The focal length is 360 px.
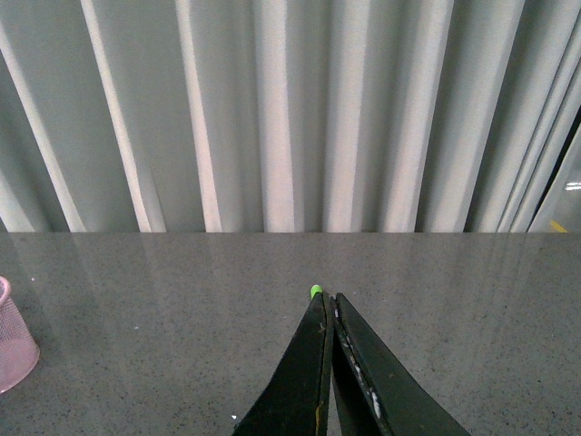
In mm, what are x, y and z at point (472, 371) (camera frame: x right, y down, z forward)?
(200, 164, 395)

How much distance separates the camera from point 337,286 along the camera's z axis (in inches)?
20.80

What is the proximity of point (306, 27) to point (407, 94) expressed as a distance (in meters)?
0.180

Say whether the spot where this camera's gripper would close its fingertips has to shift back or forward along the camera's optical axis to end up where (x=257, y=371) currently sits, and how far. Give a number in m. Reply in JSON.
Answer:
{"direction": "forward", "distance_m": 0.298}

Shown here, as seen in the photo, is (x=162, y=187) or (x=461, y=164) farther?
(x=162, y=187)

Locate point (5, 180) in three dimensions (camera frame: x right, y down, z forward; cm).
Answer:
(-49.6, -7.3, 62.2)

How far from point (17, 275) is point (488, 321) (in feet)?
2.287

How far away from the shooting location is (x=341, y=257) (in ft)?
1.968

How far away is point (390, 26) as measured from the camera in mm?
524

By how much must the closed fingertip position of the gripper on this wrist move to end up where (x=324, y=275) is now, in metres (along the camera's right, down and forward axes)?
(0.043, 0.059, 0.455)

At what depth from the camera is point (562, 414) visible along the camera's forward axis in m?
0.351

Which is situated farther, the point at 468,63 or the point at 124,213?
the point at 124,213

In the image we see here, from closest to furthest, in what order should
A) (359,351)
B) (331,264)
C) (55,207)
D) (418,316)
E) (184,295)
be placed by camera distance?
(359,351) < (418,316) < (184,295) < (331,264) < (55,207)

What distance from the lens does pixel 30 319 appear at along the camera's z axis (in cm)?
47.9

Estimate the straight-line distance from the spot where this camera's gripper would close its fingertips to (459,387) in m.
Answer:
0.359

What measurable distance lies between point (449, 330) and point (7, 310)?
50.0 cm

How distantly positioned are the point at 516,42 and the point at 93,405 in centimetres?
71.5

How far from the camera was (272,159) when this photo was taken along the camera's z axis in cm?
60.9

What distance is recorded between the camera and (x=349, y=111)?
1.818 ft

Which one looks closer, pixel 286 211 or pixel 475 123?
pixel 475 123

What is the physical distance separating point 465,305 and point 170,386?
387 millimetres

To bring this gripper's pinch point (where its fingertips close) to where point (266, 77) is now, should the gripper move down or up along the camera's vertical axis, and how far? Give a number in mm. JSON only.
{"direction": "up", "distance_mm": 239}

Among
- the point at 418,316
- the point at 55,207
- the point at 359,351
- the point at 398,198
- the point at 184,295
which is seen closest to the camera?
the point at 359,351

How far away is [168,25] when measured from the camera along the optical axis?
1.741ft

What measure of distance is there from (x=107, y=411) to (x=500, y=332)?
1.494 ft

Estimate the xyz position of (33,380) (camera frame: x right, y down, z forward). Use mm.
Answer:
(-283, 173, 393)

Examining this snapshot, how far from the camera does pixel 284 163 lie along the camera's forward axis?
0.607 m
